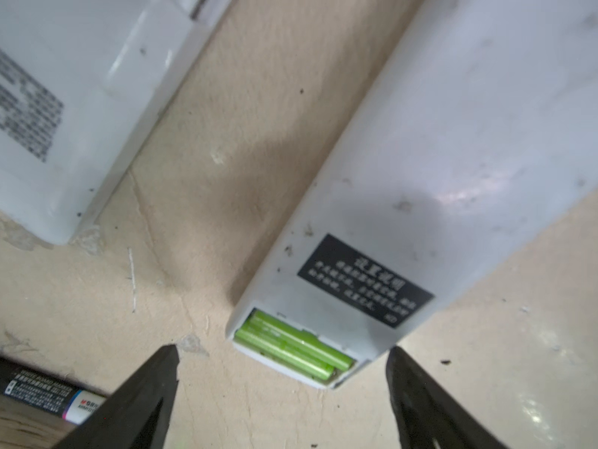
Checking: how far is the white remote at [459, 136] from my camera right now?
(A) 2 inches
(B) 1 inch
A
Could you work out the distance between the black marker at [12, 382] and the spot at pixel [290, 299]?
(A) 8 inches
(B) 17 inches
A
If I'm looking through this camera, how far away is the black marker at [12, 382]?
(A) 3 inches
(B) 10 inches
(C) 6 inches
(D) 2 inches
C
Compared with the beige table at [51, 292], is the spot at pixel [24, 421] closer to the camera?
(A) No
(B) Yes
A
